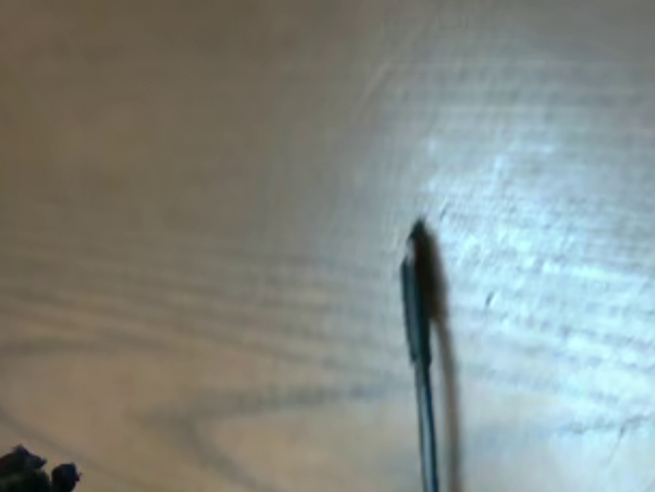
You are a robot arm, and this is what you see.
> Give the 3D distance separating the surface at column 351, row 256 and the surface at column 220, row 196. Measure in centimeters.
4.4 cm.
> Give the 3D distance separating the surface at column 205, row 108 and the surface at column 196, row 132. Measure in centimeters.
0.8 cm.
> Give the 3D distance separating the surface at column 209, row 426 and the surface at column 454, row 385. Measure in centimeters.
10.1 cm.
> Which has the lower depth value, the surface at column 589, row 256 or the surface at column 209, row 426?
The surface at column 589, row 256.
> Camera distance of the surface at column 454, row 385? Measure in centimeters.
20.9 cm.
